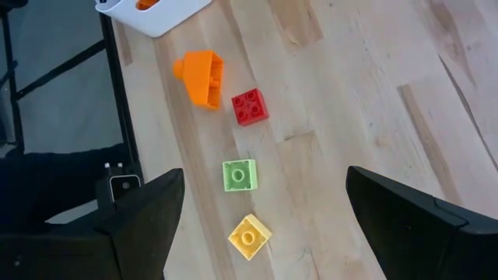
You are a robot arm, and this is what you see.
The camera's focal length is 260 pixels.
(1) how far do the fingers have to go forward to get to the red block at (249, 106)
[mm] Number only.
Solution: 176
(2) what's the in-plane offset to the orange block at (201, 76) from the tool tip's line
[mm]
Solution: left 63 / up 20
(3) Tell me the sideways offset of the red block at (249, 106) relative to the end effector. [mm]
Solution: left 9
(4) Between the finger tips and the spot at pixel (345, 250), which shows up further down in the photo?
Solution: the spot at pixel (345, 250)
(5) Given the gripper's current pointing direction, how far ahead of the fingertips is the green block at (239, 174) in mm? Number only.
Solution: 146
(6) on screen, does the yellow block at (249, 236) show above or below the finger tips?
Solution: below
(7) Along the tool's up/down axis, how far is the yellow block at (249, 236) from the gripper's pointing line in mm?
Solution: down 131
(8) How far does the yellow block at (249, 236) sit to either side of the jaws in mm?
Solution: left 9
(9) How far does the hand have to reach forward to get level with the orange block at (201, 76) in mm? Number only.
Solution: 197
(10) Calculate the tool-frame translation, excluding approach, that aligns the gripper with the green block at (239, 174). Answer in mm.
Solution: left 20 / down 77
